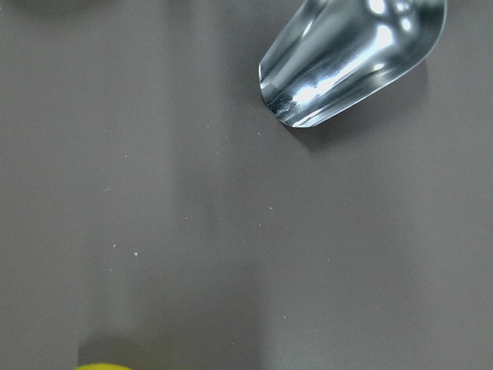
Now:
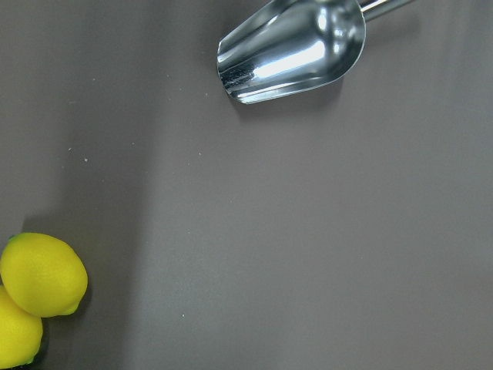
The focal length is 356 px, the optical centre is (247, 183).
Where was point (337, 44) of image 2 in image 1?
[406, 20]
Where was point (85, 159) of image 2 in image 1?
[135, 253]
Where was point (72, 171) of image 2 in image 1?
[122, 272]
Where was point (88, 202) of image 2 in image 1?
[148, 306]
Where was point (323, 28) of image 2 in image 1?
[381, 9]
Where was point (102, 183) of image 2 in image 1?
[160, 278]
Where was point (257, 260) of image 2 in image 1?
[387, 332]
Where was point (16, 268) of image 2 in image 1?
out of view
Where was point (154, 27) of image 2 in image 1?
[179, 79]
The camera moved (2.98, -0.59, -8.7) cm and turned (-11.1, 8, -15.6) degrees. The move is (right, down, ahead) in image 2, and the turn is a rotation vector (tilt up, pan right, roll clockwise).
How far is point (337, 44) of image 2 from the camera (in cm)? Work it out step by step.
In image 1: (406, 20)
Lens distortion: small
With the camera's turn undone = (406, 20) rotated by (11.1, -8, 15.6) degrees = (410, -11)
Disparity in x = 410 − 337 = 73 px
Pixels from centre = 410 − 247 = 163 px
Depth = (focal length × move right − pixels from centre × move ahead) ÷ disparity = (356 × 2.98 − 163 × (-8.7)) ÷ 73 = (1060.88 − (-1418.1)) ÷ 73 = 2478.98 ÷ 73 = 34.0 cm
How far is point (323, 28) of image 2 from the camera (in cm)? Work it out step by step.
In image 1: (381, 9)
Lens distortion: small
With the camera's turn undone = (381, 9) rotated by (11.1, -8, 15.6) degrees = (391, -33)
Disparity in x = 391 − 323 = 68 px
Pixels from centre = 391 − 247 = 144 px
Depth = (focal length × move right − pixels from centre × move ahead) ÷ disparity = (356 × 2.98 − 144 × (-8.7)) ÷ 68 = (1060.88 − (-1252.8)) ÷ 68 = 2313.68 ÷ 68 = 34.0 cm
